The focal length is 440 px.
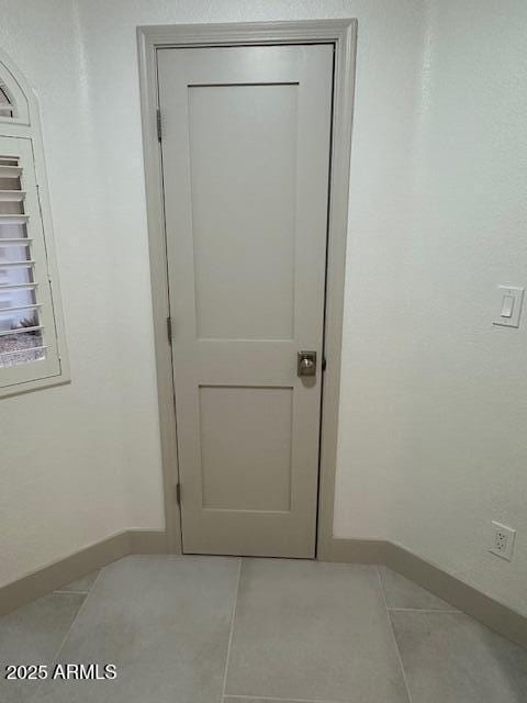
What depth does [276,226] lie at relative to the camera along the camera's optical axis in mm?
1715

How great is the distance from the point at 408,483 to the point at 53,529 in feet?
4.94

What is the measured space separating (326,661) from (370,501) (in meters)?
0.64

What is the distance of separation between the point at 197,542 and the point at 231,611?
0.38m

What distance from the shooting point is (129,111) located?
5.38 ft

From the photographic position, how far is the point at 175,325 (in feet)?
6.01

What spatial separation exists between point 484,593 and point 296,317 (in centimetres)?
128

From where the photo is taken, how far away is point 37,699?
143cm

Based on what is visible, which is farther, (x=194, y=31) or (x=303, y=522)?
(x=303, y=522)

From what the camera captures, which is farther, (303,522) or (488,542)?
(303,522)

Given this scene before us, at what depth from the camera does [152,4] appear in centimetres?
155

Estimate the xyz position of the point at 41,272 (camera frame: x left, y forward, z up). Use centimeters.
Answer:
(81, 160, 28)

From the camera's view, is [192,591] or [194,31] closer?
[194,31]

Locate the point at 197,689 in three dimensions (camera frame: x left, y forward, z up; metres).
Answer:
(0.22, 1.45, -1.11)

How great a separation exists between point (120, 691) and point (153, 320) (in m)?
1.30

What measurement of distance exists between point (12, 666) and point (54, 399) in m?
0.93

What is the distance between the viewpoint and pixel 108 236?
1.76 metres

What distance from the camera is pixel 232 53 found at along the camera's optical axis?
157 cm

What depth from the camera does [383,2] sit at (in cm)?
150

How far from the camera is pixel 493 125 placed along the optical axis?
4.68 ft

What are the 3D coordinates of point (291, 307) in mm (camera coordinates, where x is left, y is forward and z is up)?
(-113, 1785, 179)
